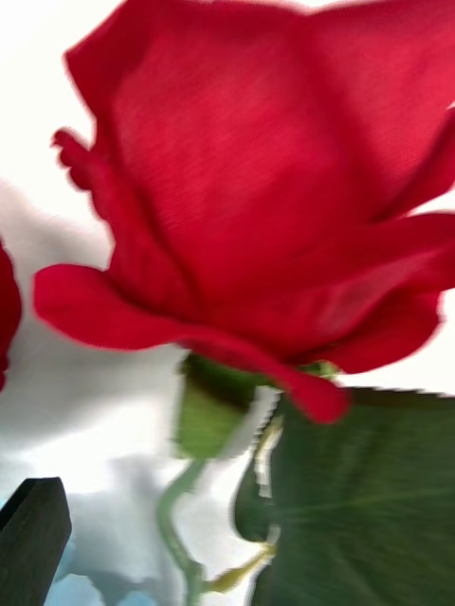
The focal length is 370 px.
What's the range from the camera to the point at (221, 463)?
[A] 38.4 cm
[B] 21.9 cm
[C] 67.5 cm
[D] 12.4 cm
[D] 12.4 cm
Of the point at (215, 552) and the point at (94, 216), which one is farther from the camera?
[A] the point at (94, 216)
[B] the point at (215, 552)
[B] the point at (215, 552)
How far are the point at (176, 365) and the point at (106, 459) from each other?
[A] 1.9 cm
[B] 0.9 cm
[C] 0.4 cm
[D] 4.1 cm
[D] 4.1 cm
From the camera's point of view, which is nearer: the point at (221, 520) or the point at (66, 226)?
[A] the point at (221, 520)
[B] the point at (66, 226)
[B] the point at (66, 226)
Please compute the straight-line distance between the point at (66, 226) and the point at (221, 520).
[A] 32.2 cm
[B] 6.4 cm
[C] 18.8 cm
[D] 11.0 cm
[D] 11.0 cm
